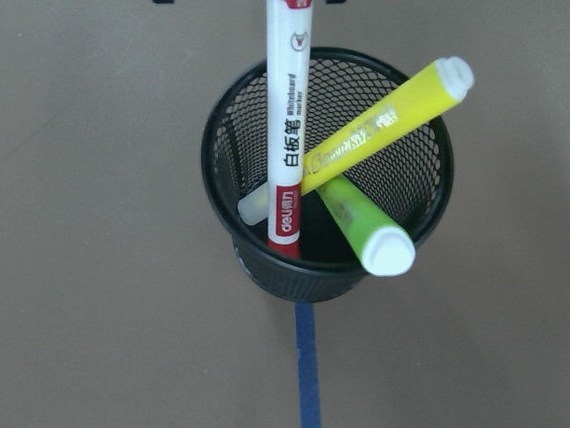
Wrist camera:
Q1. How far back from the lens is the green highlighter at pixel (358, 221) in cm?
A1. 13.3

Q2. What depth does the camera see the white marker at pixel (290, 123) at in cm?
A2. 15.3

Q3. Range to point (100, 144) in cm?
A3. 25.5

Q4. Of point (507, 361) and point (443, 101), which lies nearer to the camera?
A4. point (443, 101)

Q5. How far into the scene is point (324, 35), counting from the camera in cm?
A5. 28.7

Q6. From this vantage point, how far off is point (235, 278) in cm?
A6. 23.2

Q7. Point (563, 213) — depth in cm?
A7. 25.1

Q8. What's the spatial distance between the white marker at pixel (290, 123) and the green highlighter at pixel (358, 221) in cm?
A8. 4.4

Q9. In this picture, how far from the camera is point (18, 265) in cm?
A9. 23.0

